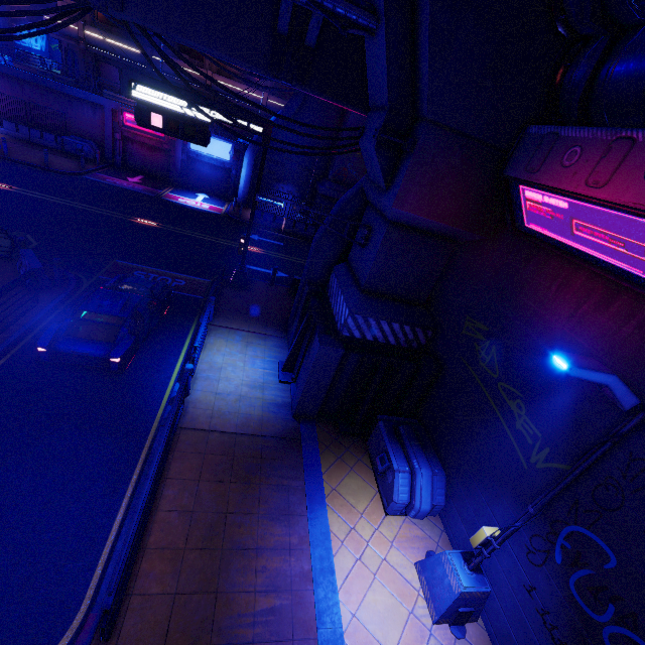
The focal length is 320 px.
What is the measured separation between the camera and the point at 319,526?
7.35 metres

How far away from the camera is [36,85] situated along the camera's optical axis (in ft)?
79.4

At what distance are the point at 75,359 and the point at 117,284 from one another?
302 cm

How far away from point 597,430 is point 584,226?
11.6 ft

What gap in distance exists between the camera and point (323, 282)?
38.8 feet

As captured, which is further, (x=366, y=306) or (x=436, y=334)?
(x=436, y=334)

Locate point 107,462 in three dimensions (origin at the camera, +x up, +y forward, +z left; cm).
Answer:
(-317, 733, 489)

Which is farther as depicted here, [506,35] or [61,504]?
[61,504]

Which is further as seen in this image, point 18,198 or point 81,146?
point 81,146

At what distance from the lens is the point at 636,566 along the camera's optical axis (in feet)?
15.2

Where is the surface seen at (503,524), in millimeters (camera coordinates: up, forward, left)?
(-4215, 6727, -3773)

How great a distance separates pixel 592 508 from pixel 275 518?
19.5 ft

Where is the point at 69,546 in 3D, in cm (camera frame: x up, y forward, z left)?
(-410, 589, 463)

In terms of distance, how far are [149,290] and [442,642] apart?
1204cm

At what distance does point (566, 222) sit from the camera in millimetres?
6078

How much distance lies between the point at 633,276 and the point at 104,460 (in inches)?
431

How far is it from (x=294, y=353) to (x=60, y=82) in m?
29.8

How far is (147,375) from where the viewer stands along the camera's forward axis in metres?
9.76

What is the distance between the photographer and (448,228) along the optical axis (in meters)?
7.85

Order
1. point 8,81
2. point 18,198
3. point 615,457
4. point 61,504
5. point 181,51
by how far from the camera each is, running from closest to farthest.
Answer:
point 615,457
point 61,504
point 18,198
point 8,81
point 181,51

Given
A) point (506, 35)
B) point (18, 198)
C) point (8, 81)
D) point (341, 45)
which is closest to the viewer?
point (506, 35)

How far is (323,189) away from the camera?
25.4 m

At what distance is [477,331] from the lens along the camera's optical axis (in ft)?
27.9
